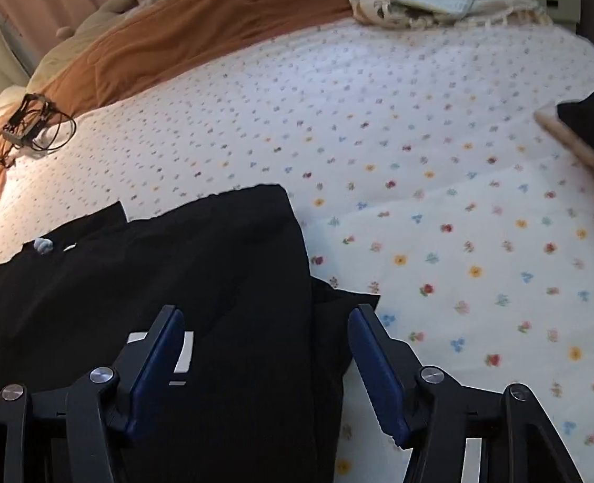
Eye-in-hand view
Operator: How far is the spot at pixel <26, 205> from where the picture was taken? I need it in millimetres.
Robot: 465mm
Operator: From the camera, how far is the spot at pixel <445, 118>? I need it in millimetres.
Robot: 254mm
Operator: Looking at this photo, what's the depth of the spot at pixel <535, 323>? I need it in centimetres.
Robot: 13.3cm
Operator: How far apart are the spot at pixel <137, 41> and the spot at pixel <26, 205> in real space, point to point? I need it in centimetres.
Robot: 43.5cm
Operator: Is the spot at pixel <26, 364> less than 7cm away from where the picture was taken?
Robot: nope
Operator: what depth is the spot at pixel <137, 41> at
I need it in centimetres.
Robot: 56.4cm
